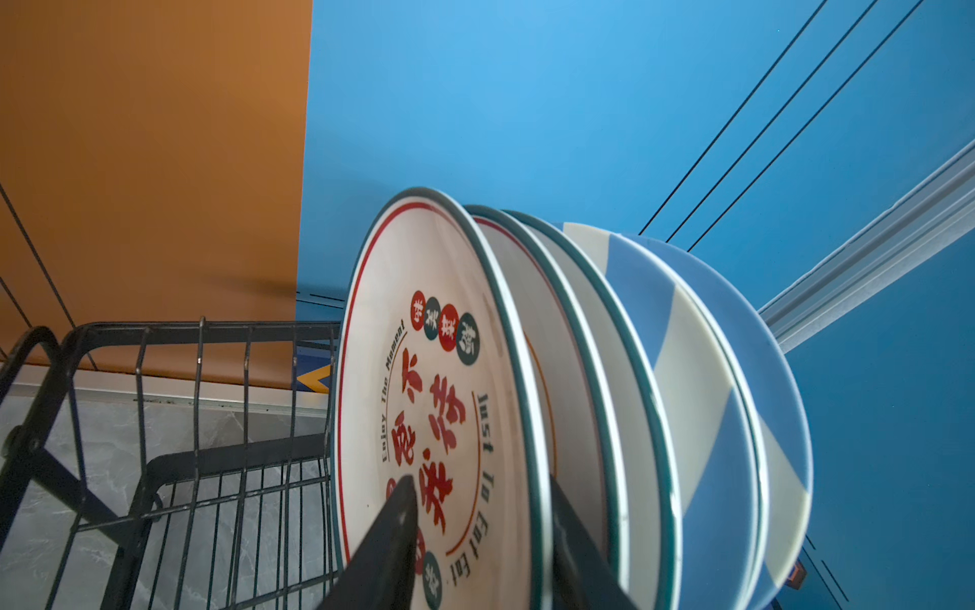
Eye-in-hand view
Prompt: Does the direction the gripper faces take it within 20 millimetres of the white plate @ (570, 377)?
Response: no

Prompt: How far forward is the white plate @ (570, 377), measured from the fingertips along where the gripper points? Answer in a sentence.
Response: Depth-wise, along the approach, the white plate @ (570, 377) lies in front of the fingers by 14 millimetres.

